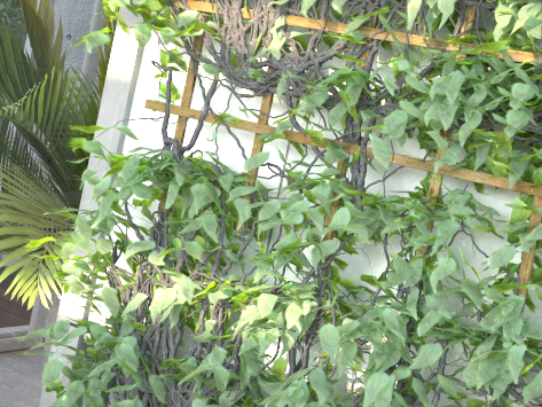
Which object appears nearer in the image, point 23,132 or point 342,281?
point 342,281

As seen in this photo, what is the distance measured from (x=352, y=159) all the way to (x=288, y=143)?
0.66ft

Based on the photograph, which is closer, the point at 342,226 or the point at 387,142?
the point at 342,226

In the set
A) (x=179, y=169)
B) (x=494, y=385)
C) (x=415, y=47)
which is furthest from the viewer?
(x=179, y=169)

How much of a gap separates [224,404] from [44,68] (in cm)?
102

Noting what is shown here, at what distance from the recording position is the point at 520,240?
1741 mm

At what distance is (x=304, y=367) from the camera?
1995 mm

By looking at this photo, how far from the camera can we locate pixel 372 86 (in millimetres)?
1918

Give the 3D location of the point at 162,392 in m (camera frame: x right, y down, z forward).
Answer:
(-0.22, 0.38, 2.14)

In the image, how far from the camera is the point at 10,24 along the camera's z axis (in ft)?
8.75

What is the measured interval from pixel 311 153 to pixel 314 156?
1 cm

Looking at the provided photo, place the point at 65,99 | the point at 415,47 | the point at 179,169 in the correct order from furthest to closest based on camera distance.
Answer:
the point at 65,99, the point at 179,169, the point at 415,47

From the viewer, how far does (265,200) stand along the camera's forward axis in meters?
2.05

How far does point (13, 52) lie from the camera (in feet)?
8.72

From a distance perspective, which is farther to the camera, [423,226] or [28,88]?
[28,88]

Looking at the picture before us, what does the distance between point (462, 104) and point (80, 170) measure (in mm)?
1109

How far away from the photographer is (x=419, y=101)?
70.7 inches

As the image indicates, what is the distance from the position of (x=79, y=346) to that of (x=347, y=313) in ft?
2.75

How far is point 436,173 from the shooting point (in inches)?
70.5

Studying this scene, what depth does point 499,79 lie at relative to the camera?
1.71 m

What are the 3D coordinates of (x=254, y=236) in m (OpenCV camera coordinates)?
(-0.03, 0.07, 2.20)

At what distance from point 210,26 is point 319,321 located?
0.65 m

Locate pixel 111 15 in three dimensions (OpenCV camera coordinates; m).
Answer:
(-0.35, -0.41, 2.23)
